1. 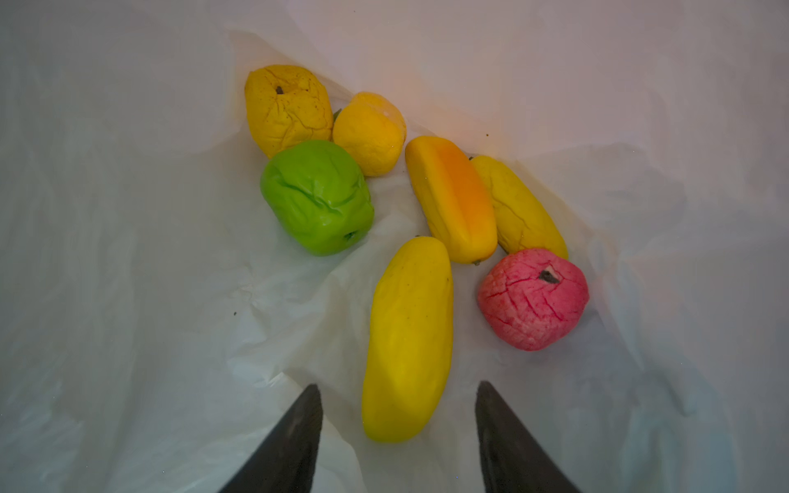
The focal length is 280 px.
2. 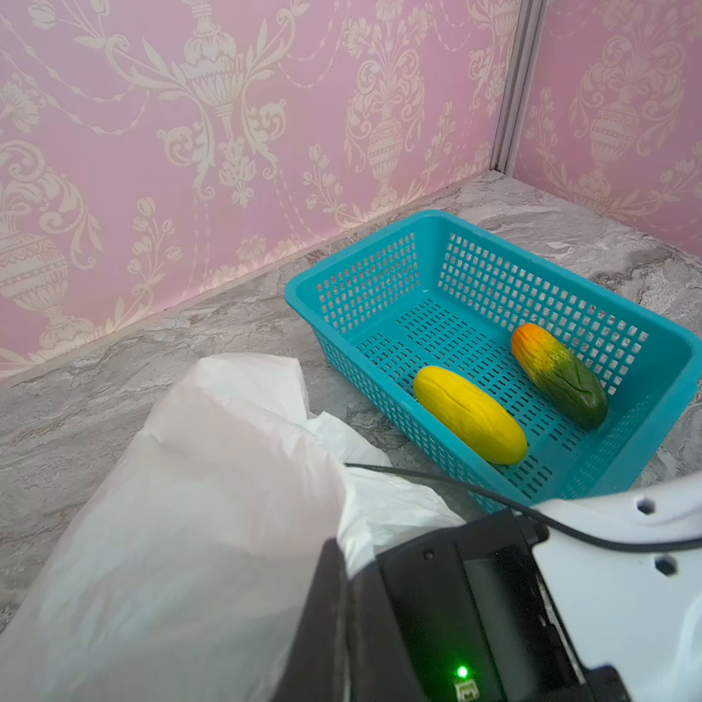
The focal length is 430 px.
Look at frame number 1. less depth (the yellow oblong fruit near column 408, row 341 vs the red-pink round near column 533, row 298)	yellow oblong fruit
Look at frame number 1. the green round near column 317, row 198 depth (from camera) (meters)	0.179
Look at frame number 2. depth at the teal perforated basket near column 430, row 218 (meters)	0.578
